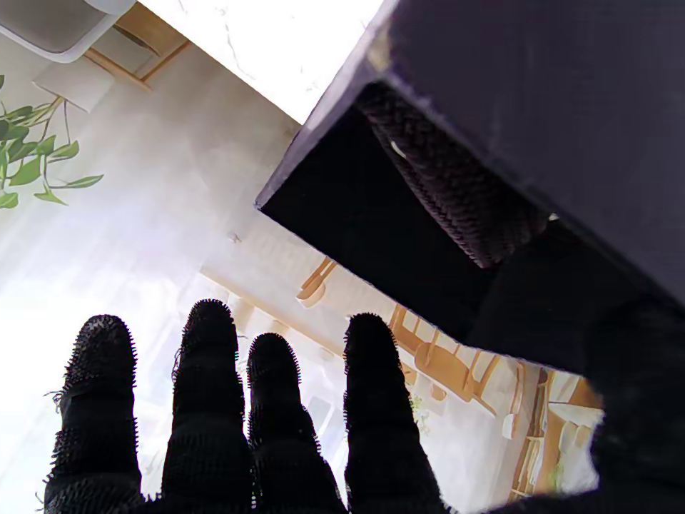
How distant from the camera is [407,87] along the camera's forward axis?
0.066 m

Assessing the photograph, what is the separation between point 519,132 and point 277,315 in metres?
0.478

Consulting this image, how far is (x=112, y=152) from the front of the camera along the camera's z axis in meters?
0.430

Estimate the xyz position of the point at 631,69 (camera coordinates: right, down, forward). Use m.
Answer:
(0.051, -0.034, 0.077)

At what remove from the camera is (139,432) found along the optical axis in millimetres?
420

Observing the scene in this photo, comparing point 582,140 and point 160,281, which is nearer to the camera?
point 582,140

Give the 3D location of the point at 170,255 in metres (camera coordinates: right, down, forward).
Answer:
(-0.209, -0.001, 0.452)

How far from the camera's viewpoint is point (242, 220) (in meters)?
0.504

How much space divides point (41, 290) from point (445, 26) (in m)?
0.464

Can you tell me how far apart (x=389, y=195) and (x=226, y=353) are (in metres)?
0.124

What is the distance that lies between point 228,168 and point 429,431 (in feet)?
1.777

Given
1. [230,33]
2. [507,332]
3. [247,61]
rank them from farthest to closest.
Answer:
[247,61], [230,33], [507,332]

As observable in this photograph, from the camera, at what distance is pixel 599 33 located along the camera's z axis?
7.5cm

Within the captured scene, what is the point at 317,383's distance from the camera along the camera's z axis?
1.816 ft

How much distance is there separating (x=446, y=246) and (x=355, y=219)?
5.2 cm

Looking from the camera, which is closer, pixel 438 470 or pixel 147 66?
pixel 147 66

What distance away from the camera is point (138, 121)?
1.474 feet

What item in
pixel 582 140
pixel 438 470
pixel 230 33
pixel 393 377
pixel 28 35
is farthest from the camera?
pixel 438 470

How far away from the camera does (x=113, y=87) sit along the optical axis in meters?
0.440

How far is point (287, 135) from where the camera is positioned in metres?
0.547

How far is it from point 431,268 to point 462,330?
0.136ft

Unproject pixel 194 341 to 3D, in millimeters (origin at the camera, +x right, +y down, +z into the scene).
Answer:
(-42, 24, 107)

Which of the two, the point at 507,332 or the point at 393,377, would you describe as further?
the point at 507,332
